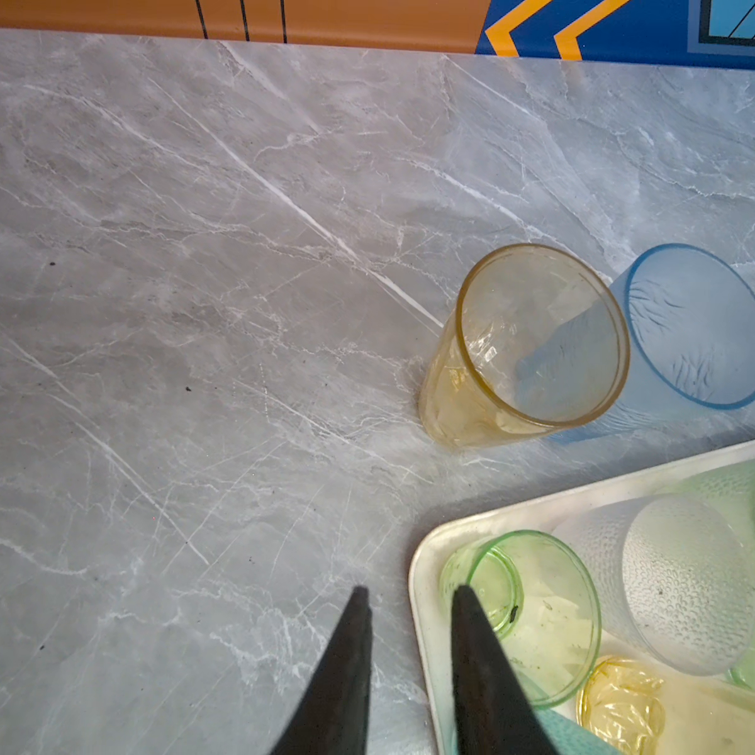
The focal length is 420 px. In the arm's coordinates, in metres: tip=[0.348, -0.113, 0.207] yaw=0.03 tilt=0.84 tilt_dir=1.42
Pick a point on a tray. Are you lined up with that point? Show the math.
Tray: at (543, 512)
Spot straight below the gripper: (350, 567)
Offset right in the image: about 0.135 m
Offset up in the image: about 0.031 m
Image right, in the arm's axes = (cos(yaw), sin(yaw)) = (cos(0.03), sin(0.03)) = (1.000, 0.030)
Image up, in the arm's axes = (-sin(yaw), cos(yaw)) = (-0.030, 1.000)
Move = offset right * image right + offset up * image up = 0.135 * (1.000, 0.030) + 0.031 * (-0.030, 1.000) = (0.134, 0.035) m
Goal = tip + move = (0.348, -0.113) + (0.134, 0.035) = (0.482, -0.078) m
Length of the move = sqrt(0.134^2 + 0.035^2) = 0.138 m
Lined up (within 0.02 m)? 0.138 >= 0.02, so no
